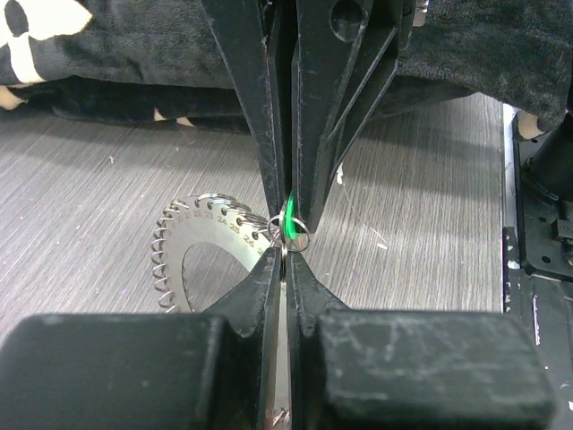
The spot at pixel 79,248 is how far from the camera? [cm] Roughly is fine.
It's 32 cm away.
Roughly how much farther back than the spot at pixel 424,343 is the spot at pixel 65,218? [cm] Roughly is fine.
Approximately 31 cm.
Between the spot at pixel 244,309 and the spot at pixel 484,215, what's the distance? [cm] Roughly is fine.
Around 30 cm, point to point.
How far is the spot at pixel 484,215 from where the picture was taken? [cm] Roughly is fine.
Roughly 31 cm from the viewpoint.
